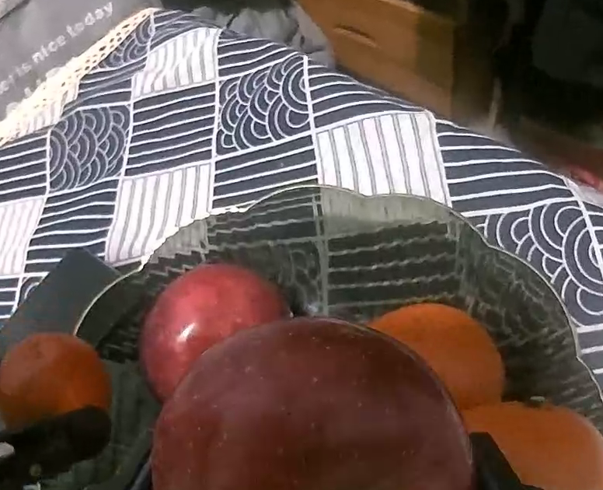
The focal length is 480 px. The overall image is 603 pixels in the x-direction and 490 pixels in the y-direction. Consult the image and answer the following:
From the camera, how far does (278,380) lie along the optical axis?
7.8cm

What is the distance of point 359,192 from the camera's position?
27.2 cm

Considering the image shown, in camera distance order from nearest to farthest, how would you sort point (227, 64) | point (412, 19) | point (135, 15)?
point (227, 64), point (135, 15), point (412, 19)

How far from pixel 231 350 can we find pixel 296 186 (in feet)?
0.682

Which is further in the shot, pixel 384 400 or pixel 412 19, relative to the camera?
pixel 412 19

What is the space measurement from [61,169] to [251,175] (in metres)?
0.166

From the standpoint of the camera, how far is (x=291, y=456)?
73 mm

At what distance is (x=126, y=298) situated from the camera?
233mm

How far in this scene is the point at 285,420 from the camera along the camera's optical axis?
7.5cm

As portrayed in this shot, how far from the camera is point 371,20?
0.700m

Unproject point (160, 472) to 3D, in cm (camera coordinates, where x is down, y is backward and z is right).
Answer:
(4.2, -8.1, -2.7)

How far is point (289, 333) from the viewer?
0.291 feet

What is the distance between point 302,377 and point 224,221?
0.202 m

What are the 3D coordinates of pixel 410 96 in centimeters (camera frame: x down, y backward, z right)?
(-25.1, -75.8, 17.7)

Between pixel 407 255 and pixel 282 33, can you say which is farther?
pixel 282 33

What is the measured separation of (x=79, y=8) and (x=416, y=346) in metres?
0.461

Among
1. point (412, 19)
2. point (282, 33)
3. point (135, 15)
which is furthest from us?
point (282, 33)

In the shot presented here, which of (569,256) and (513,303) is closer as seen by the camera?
(513,303)

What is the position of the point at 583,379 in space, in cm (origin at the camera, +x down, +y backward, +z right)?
(4.5, -14.8, 10.3)

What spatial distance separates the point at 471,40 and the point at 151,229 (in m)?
0.540

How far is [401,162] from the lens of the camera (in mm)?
267

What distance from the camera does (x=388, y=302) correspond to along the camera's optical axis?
0.237m

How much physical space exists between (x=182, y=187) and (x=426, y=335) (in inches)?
8.11
